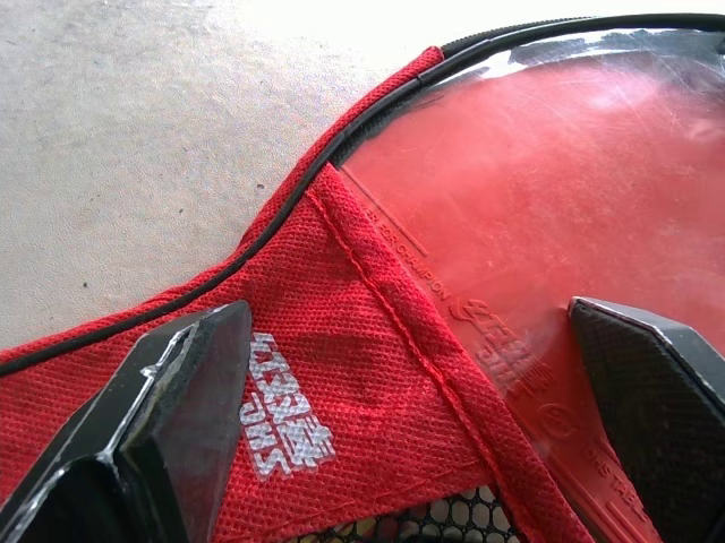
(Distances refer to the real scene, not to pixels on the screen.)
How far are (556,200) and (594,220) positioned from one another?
0.011m

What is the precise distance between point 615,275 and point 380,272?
0.057 meters

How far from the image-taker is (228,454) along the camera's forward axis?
7.9 cm

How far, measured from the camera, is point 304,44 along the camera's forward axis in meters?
0.151

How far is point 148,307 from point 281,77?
0.087 meters

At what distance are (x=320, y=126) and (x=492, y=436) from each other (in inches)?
3.94

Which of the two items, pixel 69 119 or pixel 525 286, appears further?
pixel 69 119

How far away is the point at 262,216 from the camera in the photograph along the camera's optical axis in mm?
120

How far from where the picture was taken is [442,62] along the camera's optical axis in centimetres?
12.0

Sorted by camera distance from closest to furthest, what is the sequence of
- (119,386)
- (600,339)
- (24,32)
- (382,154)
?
(119,386), (600,339), (382,154), (24,32)

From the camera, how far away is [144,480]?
0.056 meters

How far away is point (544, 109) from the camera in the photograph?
126 mm

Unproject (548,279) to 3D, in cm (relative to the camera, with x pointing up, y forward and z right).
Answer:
(-0.2, 10.4, 4.5)

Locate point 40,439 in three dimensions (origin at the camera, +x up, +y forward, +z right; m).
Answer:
(-0.034, 0.090, -0.064)

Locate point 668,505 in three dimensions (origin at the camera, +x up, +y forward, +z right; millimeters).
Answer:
(-35, 67, 47)

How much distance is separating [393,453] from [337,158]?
0.070 metres

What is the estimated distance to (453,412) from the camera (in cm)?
8.8

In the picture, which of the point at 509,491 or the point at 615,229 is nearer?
the point at 509,491

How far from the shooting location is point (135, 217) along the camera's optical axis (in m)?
0.127

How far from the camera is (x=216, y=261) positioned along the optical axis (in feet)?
0.397

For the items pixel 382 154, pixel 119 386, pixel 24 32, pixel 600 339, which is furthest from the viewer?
pixel 24 32

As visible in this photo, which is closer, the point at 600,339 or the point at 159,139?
the point at 600,339

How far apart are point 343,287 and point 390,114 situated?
0.160ft
